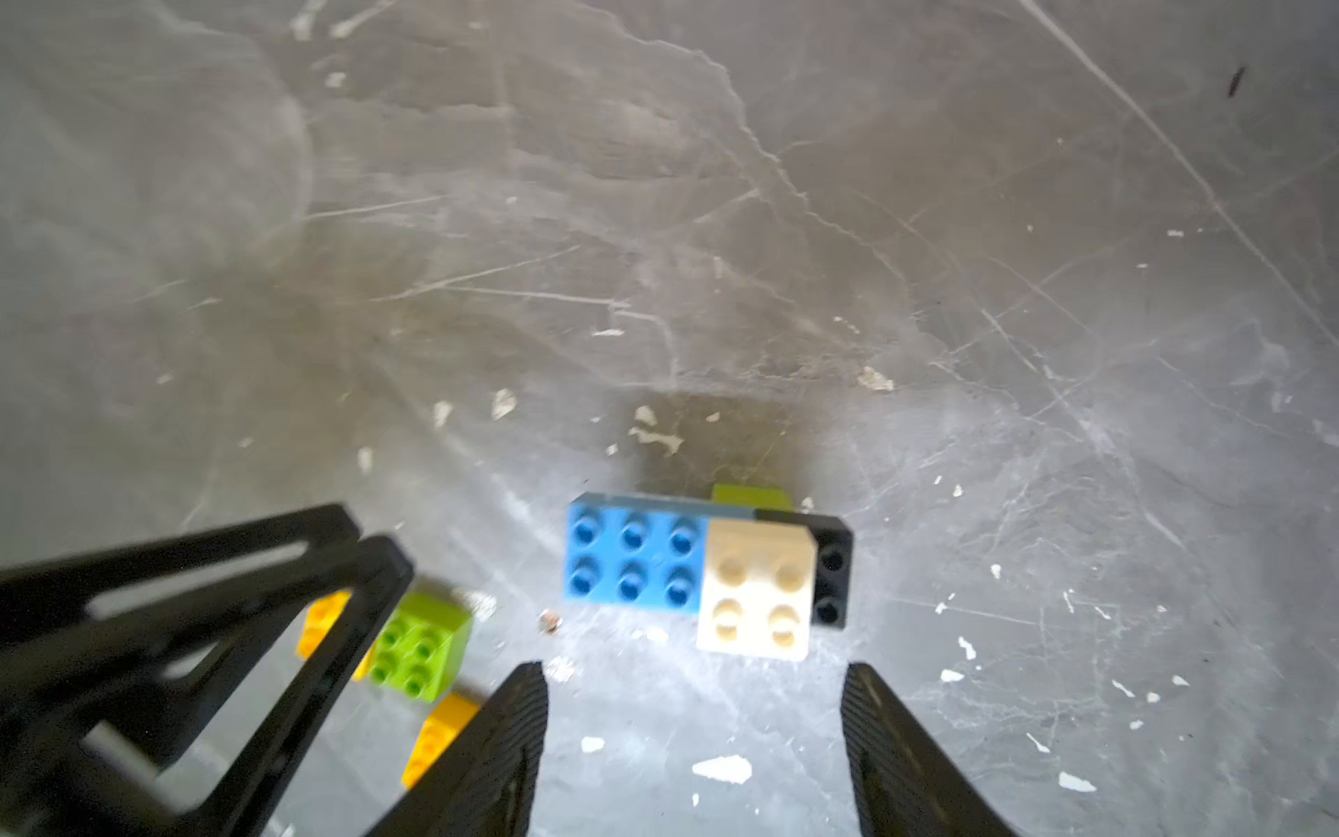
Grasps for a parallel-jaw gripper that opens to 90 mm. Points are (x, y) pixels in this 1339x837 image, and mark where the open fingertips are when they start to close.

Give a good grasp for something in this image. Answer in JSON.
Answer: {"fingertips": [[693, 444], [760, 672]]}

